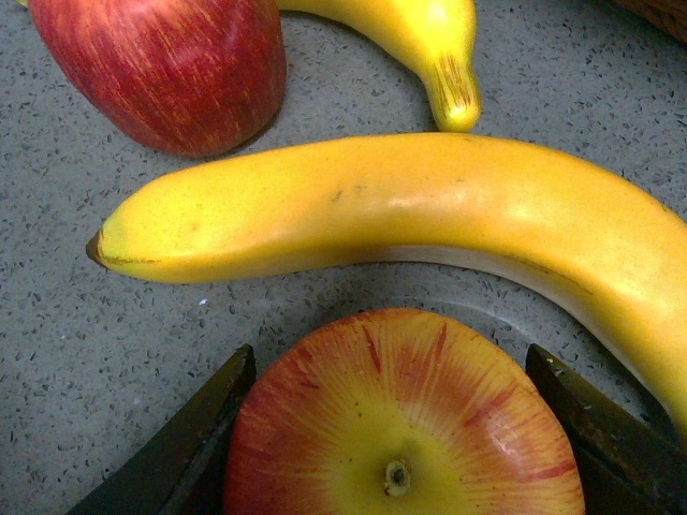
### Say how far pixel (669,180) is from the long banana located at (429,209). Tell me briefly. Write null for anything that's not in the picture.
They're about 4.0 inches apart.

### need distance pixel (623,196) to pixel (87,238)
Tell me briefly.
That's roughly 6.5 inches.

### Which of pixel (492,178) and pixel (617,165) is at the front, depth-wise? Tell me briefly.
I'd say pixel (492,178).

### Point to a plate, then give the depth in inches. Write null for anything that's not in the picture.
null

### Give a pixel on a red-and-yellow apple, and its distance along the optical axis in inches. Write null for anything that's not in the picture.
(404,420), 2.7 inches

